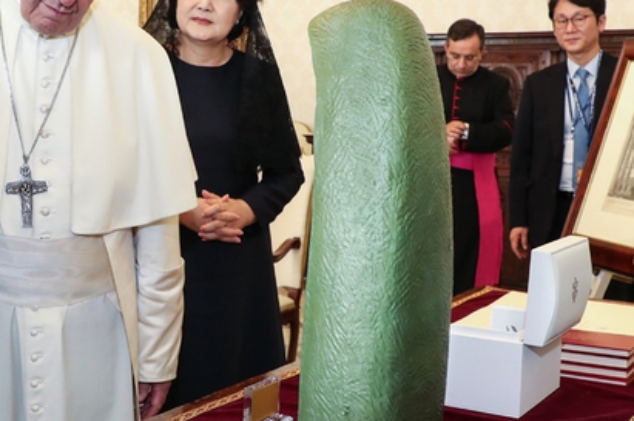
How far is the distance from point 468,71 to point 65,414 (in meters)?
4.60

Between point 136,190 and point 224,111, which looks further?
point 224,111

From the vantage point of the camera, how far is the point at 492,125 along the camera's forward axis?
629 cm

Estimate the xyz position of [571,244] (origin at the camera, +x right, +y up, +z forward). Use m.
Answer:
(0.50, -0.07, 2.08)

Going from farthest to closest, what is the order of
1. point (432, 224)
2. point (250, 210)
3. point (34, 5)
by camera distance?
point (250, 210)
point (34, 5)
point (432, 224)

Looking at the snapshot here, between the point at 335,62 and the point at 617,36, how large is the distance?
6.44 meters

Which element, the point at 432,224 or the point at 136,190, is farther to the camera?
the point at 136,190

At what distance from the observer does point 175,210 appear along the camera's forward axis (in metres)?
2.56

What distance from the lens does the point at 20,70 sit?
7.97ft

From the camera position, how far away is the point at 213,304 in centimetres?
313

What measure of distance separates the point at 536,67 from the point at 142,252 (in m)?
5.83

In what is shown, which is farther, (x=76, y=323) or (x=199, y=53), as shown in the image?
(x=199, y=53)

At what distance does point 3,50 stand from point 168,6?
0.90 metres

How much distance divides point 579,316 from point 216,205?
4.14 feet

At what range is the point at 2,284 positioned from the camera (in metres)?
2.36

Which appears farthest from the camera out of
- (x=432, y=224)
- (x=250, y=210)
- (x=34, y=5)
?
(x=250, y=210)

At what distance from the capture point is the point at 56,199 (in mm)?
2395

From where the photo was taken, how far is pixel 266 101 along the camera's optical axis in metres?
3.25

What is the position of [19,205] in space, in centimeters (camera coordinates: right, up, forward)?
(-72, 1, 237)

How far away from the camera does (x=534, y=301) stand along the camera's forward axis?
1969 millimetres

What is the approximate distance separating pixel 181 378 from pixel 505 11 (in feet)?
20.2

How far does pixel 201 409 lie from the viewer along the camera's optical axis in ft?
6.16

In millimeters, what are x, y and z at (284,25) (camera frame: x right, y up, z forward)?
(-316, 1762, 9624)
